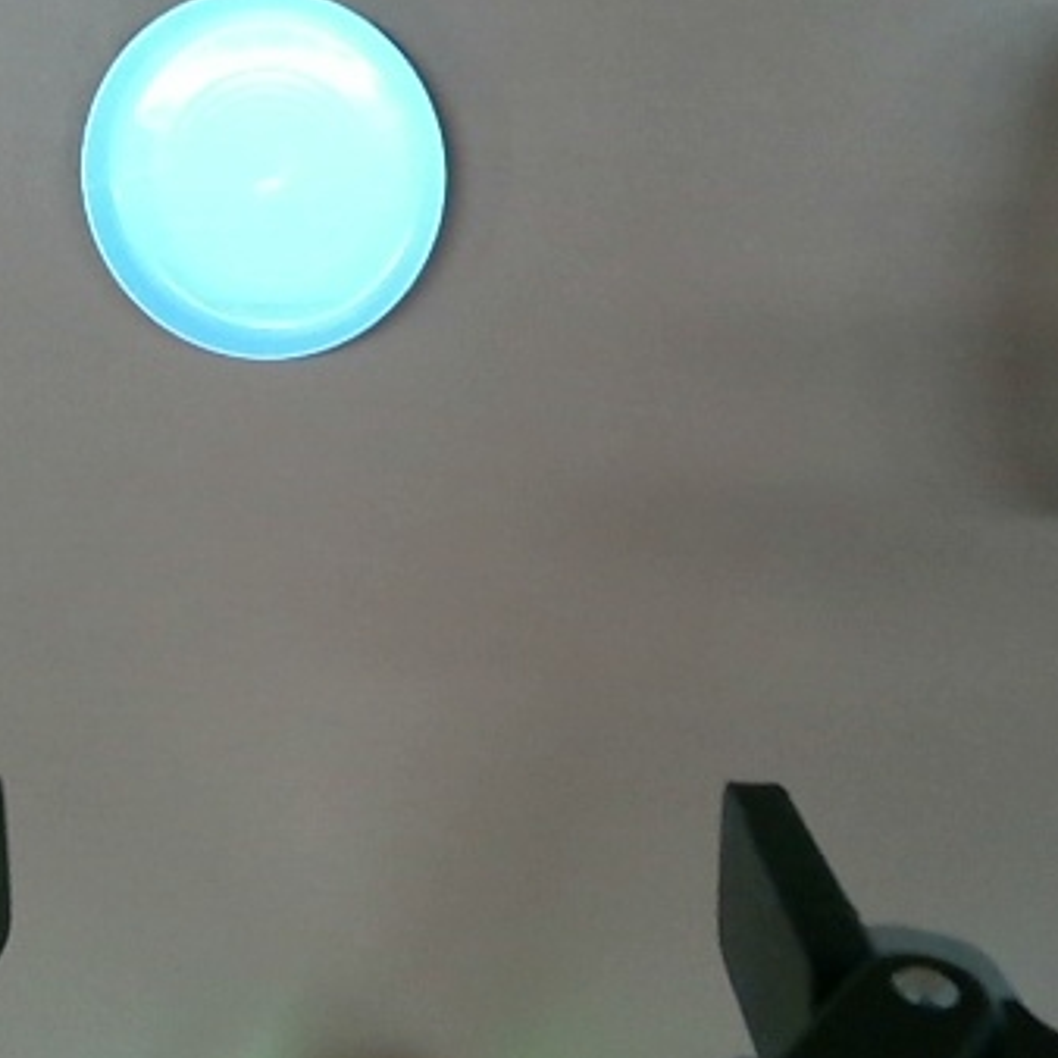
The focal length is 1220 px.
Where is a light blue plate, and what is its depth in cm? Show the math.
Position in the image: (264, 176)
Edges: (82, 173), (446, 173)
Size in the image = 446 - 82 = 364 px
True size ~ 18.4 cm
Depth = focal length * true size / size in the image = 1220 * 18.4 / 364 = 61.7 cm
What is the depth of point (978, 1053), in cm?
9.7
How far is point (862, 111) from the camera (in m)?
0.601
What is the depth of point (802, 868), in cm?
12.7
